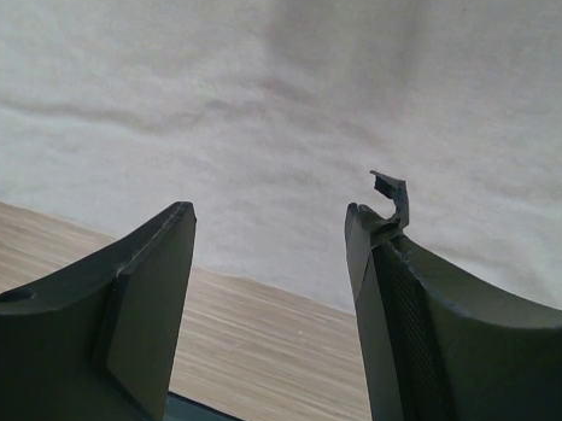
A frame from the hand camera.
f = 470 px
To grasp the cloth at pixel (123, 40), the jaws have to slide left.
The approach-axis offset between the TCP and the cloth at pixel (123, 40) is 0.093 m.
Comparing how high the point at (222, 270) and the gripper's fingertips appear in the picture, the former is lower.
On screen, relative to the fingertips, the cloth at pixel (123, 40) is higher.
